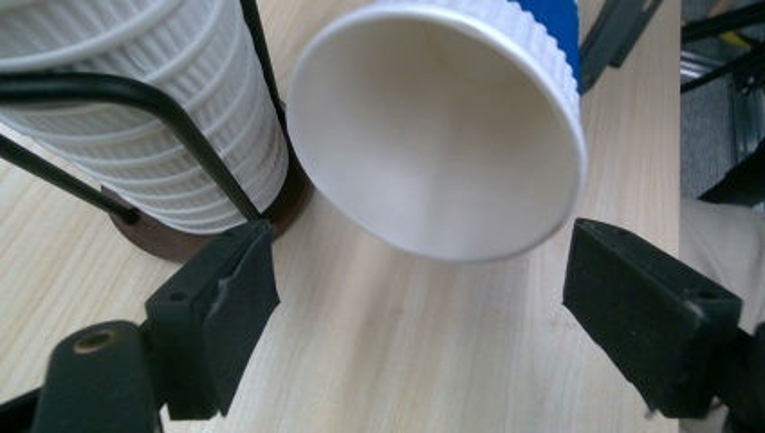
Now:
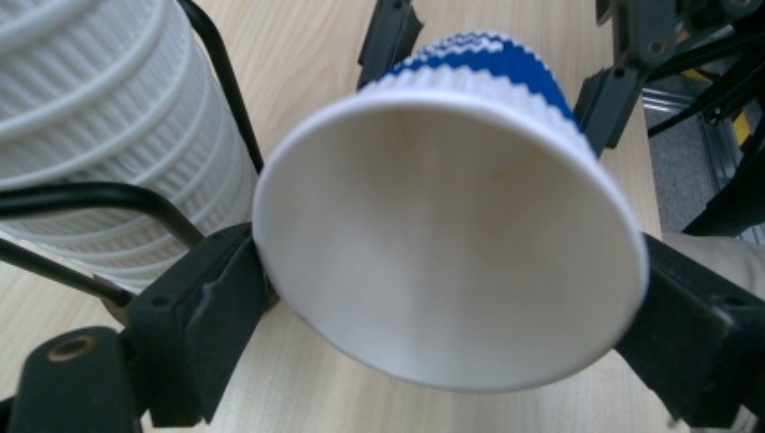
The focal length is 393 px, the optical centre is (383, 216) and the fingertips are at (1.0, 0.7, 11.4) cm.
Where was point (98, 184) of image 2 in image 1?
[105, 77]
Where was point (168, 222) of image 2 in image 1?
[180, 130]
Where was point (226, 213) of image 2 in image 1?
[238, 132]
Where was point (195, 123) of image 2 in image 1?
[209, 23]
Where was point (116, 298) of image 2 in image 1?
[124, 215]
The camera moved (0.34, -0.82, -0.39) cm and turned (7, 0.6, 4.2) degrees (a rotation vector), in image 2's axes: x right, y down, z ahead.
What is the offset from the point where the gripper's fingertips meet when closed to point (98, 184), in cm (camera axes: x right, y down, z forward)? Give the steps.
Match in image 1: (105, 77)
Lens distortion: small
Without the rotation = (105, 77) rotated by (-7, -0.6, -4.2) degrees = (100, 148)
Parallax in y = 148 - 184 = -36 px
Pixels from centre = 148 - 216 = -68 px
Depth = (focal length * move down - pixels from centre * move ahead) / parallax = (393 * (-0.82) - (-68) * (-0.39)) / (-36) = (-322.26 - 26.52) / (-36) = -348.78 / (-36) = 9.7 cm
Right of the camera = (x - centre x) * depth / focal length = (98 - 383) * 9.7 / 393 = -7.0 cm
Down from the camera = (y - centre y) * depth / focal length = (184 - 216) * 9.7 / 393 = -0.8 cm
From the fingertips = (right, down, depth) - fingertips = (-7.0, -0.8, 9.7) - (1.0, 0.7, 11.4) = (-8.0, -1.5, -1.7) cm
Between the fingers? no
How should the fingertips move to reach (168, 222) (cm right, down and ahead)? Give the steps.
Match in image 1: (180, 130)
Lens distortion: small
Without the rotation = (180, 130) rotated by (-7, -0.6, -4.2) degrees = (174, 194)
Parallax in y = 194 - 222 = -28 px
Pixels from centre = 194 - 216 = -22 px
Depth = (focal length * move down - pixels from centre * move ahead) / parallax = (393 * (-0.82) - (-22) * (-0.39)) / (-28) = (-322.26 - 8.58) / (-28) = -330.84 / (-28) = 11.8 cm
Right of the camera = (x - centre x) * depth / focal length = (168 - 383) * 11.8 / 393 = -6.5 cm
Down from the camera = (y - centre y) * depth / focal length = (222 - 216) * 11.8 / 393 = 0.2 cm
From the fingertips = (right, down, depth) - fingertips = (-6.5, 0.2, 11.8) - (1.0, 0.7, 11.4) = (-7.5, -0.5, 0.4) cm
Between the fingers? no
